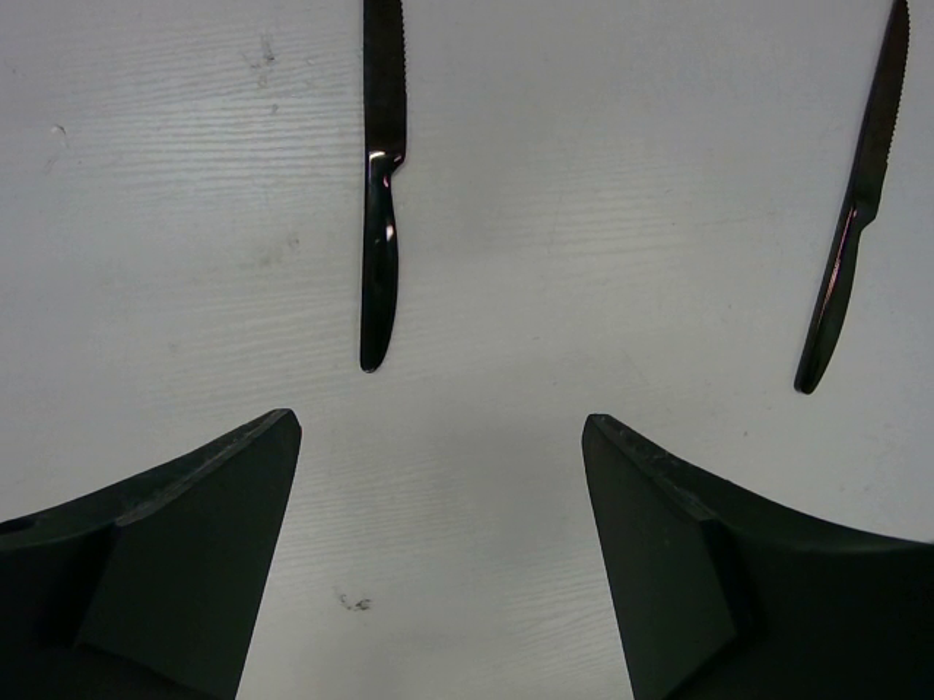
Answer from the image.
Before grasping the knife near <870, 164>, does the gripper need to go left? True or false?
False.
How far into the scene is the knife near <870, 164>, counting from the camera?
30 cm.
